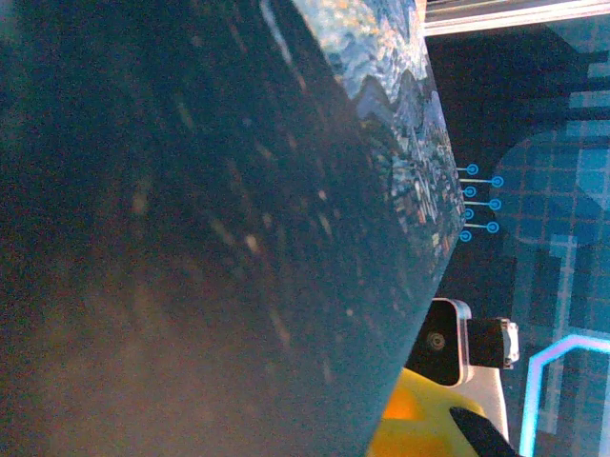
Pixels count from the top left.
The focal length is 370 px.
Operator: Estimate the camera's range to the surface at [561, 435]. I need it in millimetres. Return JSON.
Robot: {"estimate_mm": 543}
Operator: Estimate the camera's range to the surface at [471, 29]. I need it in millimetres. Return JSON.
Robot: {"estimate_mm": 607}
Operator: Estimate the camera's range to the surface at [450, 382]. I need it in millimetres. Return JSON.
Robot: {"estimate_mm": 174}
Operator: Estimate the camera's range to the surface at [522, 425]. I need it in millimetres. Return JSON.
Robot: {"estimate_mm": 564}
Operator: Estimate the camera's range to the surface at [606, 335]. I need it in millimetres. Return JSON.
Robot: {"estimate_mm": 525}
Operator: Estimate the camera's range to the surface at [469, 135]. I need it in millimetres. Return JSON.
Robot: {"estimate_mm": 615}
